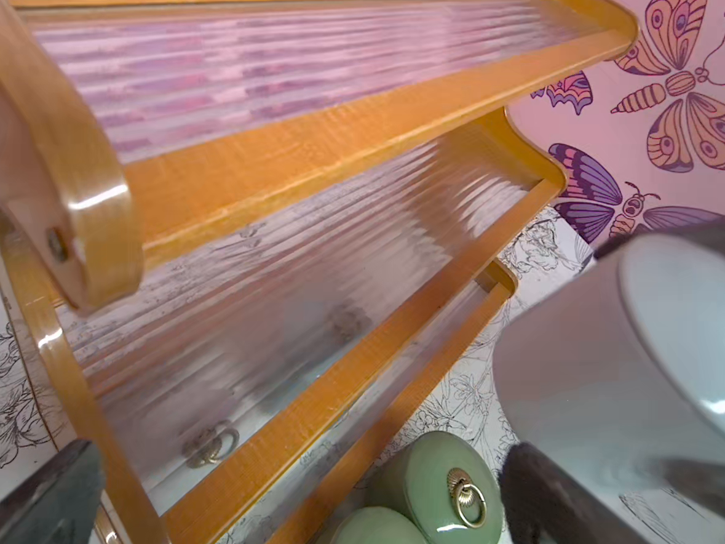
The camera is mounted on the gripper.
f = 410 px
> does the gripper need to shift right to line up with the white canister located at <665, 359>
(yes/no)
yes
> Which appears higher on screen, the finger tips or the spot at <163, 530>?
the finger tips
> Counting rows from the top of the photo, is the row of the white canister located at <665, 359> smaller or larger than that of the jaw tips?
smaller
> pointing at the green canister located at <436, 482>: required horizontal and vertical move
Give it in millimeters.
right 92 mm / down 189 mm
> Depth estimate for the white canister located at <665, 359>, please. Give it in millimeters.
124 mm
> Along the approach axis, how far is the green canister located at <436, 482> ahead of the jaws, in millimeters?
121 mm
